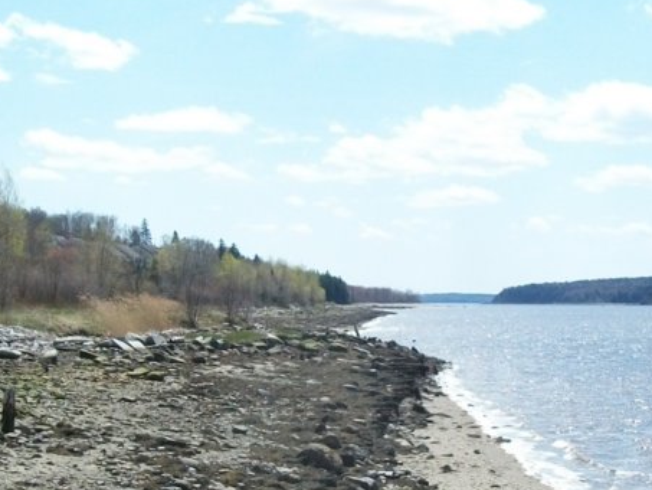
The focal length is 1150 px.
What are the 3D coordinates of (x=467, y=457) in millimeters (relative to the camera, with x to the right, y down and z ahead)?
(3446, 5189, 27844)

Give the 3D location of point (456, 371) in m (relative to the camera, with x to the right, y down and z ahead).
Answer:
(7.54, 7.28, 66.14)

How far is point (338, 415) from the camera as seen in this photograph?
107ft

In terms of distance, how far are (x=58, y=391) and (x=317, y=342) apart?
1446 inches

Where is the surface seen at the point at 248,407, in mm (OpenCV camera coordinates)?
(-2165, 4512, 31783)

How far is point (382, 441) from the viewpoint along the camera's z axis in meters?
28.6

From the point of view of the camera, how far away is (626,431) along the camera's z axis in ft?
123

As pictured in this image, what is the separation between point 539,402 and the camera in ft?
156

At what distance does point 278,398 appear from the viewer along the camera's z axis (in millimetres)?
35441

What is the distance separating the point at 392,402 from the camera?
3838 centimetres

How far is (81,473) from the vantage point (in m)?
18.5

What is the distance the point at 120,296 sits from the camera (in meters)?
65.4

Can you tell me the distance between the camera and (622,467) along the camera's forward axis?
96.2 ft
